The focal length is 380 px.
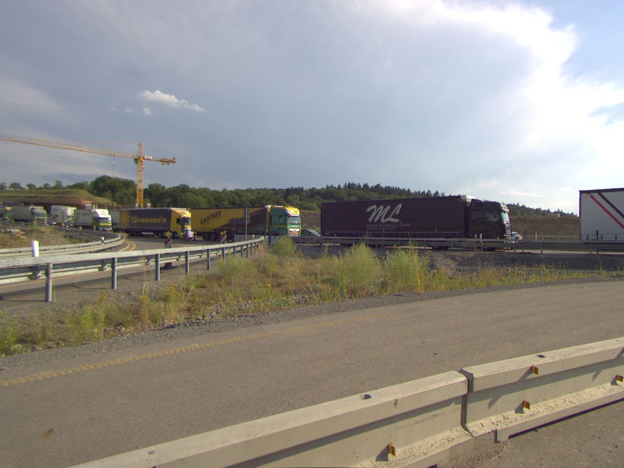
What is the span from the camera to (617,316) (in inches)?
263

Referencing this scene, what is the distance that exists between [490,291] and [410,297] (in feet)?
6.73

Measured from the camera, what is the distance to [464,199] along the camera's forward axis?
94.9ft

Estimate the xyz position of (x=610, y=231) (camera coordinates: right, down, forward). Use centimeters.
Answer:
(1861, -14, 2335)

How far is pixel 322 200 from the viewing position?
122 feet

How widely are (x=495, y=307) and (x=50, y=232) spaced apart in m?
54.0

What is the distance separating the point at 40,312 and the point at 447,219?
26942 millimetres

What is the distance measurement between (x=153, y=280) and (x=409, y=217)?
23.3 metres

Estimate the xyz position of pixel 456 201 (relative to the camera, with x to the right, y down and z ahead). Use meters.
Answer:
(11.07, -2.39, 29.01)

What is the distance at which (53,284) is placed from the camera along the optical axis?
10596 mm

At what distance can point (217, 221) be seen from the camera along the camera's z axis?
4658 centimetres

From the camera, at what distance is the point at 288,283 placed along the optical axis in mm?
14989

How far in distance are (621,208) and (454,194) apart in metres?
10.3

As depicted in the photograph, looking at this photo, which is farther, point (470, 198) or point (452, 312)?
point (470, 198)

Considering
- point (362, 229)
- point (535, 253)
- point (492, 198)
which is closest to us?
point (535, 253)

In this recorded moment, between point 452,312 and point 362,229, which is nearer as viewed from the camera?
point 452,312

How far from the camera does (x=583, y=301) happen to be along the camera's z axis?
786 centimetres

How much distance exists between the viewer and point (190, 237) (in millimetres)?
47389

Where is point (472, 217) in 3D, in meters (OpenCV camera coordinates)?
(12.06, -1.21, 28.47)

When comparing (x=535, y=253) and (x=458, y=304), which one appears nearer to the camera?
(x=458, y=304)

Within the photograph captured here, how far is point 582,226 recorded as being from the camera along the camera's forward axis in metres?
24.2

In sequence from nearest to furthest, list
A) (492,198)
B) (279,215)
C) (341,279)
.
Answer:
(341,279), (492,198), (279,215)

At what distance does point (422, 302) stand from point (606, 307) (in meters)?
3.53
